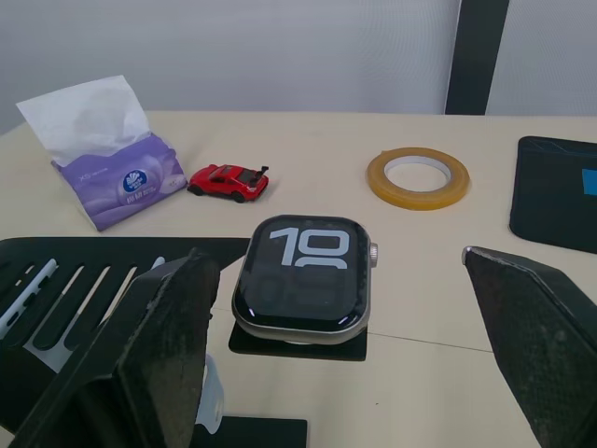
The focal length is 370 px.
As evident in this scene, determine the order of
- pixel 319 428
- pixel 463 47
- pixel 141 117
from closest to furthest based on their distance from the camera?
pixel 319 428, pixel 141 117, pixel 463 47

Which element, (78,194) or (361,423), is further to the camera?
(78,194)

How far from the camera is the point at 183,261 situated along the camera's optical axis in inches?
3.36

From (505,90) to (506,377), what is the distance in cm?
69.7

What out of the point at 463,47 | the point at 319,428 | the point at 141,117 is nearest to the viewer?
the point at 319,428

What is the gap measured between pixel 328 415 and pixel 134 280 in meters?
0.204

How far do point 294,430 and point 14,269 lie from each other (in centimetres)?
18.7

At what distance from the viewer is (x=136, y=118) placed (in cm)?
45.0

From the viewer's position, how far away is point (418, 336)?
0.267m

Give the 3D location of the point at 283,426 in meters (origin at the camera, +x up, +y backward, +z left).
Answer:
(-0.130, -0.231, 0.010)

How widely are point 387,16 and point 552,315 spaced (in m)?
0.684

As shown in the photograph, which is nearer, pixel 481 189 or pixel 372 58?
pixel 481 189

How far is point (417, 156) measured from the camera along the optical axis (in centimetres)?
44.3

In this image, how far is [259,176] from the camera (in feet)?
1.419

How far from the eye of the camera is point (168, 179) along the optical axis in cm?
44.5

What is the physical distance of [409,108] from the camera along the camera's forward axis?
0.713 metres

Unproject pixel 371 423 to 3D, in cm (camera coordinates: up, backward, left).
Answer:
(-12.7, -22.9, -4.6)

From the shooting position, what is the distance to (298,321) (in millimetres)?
92

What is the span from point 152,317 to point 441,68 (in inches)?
28.58

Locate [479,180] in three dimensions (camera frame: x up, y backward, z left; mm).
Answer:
(46, -398, -199)

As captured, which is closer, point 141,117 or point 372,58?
point 141,117

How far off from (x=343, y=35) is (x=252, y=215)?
43.5 centimetres

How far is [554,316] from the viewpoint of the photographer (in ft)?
0.216
